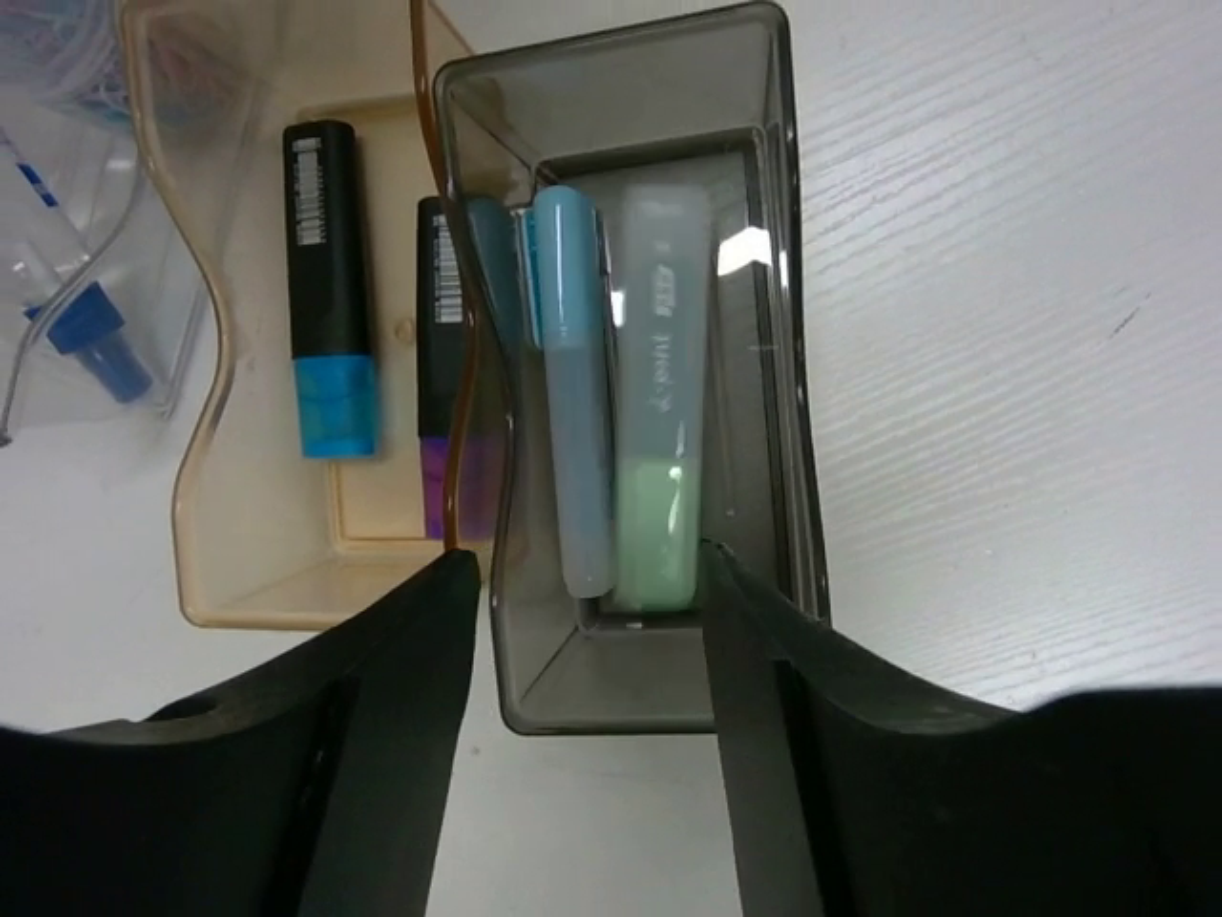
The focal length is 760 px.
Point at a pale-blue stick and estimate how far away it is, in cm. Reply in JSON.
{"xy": [569, 383], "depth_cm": 21.4}
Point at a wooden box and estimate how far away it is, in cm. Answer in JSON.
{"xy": [251, 554], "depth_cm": 22.2}
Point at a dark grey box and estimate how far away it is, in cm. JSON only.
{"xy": [793, 383], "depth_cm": 18.6}
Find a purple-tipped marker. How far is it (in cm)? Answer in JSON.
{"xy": [443, 344], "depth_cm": 22.4}
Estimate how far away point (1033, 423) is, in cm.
21.4
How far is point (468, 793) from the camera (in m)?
0.261
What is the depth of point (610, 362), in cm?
22.5
